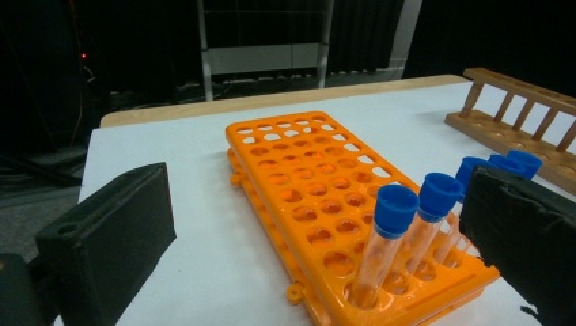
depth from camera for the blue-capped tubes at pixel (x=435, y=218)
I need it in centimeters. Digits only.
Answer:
13.2
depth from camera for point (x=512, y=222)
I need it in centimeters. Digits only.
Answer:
7.0
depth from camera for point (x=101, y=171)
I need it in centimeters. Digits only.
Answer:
31.7
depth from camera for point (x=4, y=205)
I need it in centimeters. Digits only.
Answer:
112.9
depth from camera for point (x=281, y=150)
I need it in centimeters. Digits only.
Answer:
29.3
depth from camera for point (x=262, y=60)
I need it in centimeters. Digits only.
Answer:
182.2
